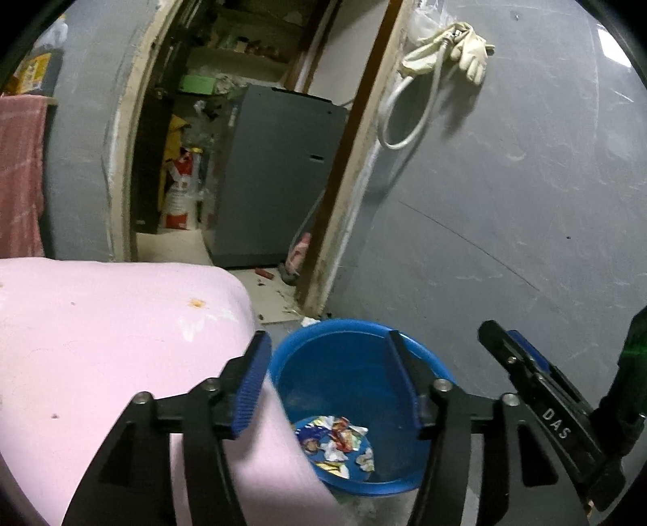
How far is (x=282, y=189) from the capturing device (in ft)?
3.449

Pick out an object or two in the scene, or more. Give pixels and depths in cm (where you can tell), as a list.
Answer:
- blue plastic bin (355, 365): 41.7 cm
- grey wall (504, 222): 48.2 cm
- hose (444, 44)

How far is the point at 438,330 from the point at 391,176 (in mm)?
533

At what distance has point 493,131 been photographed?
1.525ft

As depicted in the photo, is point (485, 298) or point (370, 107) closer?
point (485, 298)

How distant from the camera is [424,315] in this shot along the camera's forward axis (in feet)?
2.295

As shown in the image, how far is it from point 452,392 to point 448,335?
0.651m

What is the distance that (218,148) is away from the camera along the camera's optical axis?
39.67 inches

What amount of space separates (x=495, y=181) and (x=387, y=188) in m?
0.396

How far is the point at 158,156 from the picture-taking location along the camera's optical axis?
3.377ft

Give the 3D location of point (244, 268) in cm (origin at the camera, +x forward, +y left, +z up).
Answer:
(120.0, 40.2, 2.5)

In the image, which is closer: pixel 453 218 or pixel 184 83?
pixel 453 218

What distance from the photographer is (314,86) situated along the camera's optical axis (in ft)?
4.367

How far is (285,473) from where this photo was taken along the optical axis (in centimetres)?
10.2

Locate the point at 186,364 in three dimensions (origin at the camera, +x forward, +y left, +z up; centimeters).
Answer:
(14.3, 9.5, -6.3)

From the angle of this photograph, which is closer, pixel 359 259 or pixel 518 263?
pixel 518 263

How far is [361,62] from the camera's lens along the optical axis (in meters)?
0.913

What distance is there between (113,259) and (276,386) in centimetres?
61.8
